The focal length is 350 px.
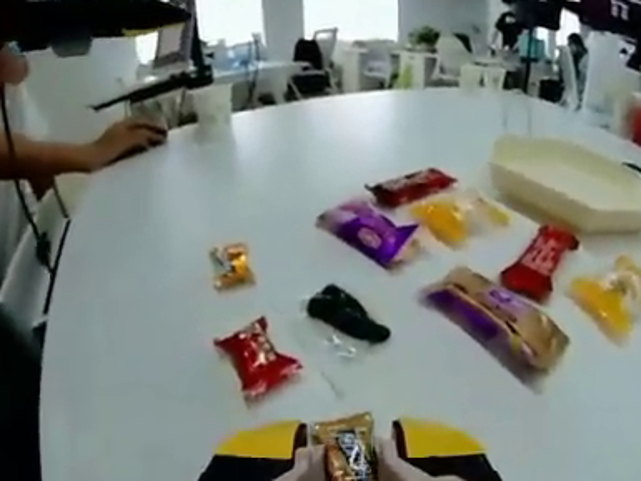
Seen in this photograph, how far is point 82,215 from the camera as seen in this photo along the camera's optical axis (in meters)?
0.355

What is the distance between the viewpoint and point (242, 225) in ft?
0.958

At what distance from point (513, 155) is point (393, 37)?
566.4cm

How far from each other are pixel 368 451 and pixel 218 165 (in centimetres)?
38.9

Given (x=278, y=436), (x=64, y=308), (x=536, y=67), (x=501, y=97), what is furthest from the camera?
(x=536, y=67)

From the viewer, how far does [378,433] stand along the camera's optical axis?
0.432ft

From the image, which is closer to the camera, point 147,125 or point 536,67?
point 147,125

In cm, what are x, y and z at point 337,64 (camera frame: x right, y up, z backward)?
(19.5, 254.2, -462.0)

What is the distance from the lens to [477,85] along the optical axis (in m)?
0.873

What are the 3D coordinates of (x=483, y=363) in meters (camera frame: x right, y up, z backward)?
(0.081, -0.062, -0.156)

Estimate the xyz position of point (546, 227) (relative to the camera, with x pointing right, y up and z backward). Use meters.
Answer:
(0.176, 0.012, -0.235)

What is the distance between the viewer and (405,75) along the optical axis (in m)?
3.764

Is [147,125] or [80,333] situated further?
[147,125]

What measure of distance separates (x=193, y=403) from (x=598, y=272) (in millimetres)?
280

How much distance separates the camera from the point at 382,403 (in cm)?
14.5

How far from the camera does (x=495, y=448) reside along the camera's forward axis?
11.6 cm

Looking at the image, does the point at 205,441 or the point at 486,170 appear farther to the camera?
the point at 486,170

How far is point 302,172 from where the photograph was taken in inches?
15.09

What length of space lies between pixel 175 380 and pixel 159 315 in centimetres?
5.6

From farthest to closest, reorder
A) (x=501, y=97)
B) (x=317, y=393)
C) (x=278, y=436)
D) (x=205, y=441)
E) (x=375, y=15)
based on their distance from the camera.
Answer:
(x=375, y=15)
(x=501, y=97)
(x=317, y=393)
(x=205, y=441)
(x=278, y=436)

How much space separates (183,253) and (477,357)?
0.715ft

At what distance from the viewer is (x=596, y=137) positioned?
55.0 cm

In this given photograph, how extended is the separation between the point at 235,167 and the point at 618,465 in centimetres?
44.7
